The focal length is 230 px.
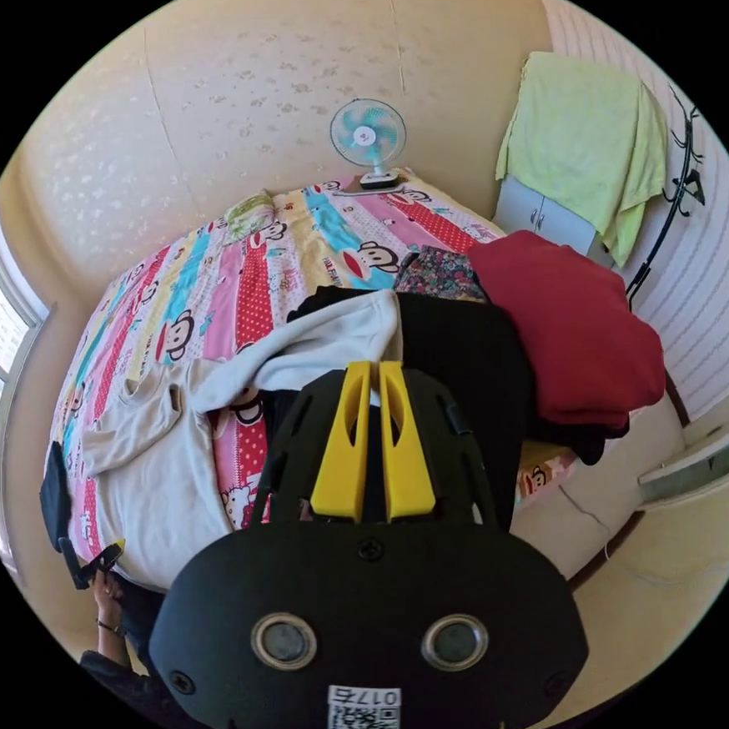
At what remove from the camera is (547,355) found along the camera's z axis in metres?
0.225

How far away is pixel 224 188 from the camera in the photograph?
116.8 cm

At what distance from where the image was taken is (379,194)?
43.66 inches

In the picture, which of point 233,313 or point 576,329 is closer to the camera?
point 576,329

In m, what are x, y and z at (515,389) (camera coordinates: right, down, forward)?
(0.168, 0.027, 0.229)

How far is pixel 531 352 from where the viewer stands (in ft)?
0.801

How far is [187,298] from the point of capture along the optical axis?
80.8 cm

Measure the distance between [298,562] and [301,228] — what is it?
1.176 m

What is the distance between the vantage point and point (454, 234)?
79.9cm

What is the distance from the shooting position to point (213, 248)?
1.040 m

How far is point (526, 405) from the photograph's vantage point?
220 mm

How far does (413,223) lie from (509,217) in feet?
5.523

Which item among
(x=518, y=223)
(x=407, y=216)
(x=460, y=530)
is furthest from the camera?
(x=518, y=223)

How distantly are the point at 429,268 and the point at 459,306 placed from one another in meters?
0.363

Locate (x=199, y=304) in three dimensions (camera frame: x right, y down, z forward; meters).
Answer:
(-0.636, -0.230, 0.762)

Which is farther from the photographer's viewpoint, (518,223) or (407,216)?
(518,223)

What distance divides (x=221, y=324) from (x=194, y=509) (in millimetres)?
543

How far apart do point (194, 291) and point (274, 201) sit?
0.881 m

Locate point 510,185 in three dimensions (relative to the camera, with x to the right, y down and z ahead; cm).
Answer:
(132.6, -164.8, 152.2)

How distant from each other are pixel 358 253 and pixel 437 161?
150.6 centimetres

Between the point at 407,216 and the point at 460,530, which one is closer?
the point at 460,530

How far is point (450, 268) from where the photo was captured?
58.0 cm

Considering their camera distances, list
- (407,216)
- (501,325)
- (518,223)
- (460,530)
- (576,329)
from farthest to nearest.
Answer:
(518,223)
(407,216)
(501,325)
(576,329)
(460,530)
